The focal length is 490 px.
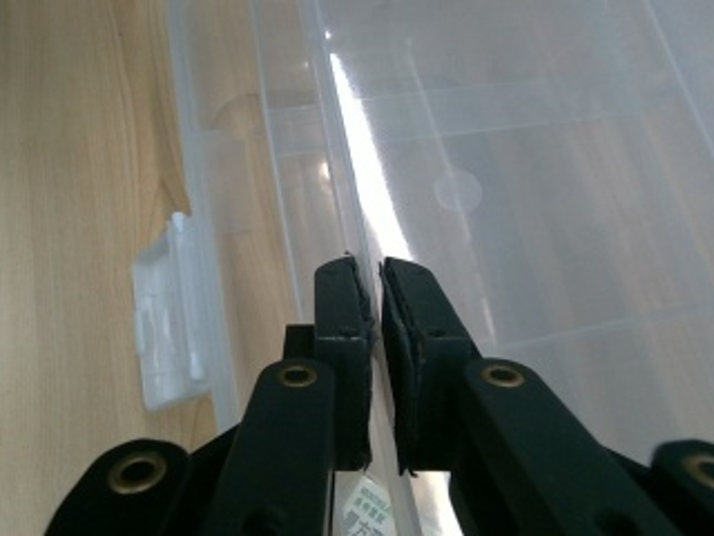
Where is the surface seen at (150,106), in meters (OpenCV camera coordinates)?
(-0.131, -0.103, 0.300)

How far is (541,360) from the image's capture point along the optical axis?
190mm

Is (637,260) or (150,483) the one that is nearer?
(150,483)

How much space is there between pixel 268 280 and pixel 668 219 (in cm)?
19.2

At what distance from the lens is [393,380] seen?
83 mm

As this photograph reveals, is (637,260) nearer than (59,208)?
Yes

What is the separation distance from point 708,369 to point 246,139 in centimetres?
26.0

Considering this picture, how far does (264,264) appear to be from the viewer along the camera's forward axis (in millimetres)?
276

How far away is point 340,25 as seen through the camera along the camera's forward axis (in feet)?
0.665

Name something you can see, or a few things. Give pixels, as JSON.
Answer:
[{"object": "latch", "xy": [172, 313]}]

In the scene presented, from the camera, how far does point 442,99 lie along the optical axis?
0.202 m

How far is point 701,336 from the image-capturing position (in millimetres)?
199

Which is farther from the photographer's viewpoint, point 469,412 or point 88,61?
point 88,61

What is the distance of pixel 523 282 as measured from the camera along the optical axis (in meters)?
0.194

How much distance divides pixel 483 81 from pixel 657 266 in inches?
4.06

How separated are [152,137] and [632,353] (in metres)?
0.278

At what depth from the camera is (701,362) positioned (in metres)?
0.198

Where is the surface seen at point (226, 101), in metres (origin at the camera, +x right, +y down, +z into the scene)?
(-0.084, -0.107, 0.306)
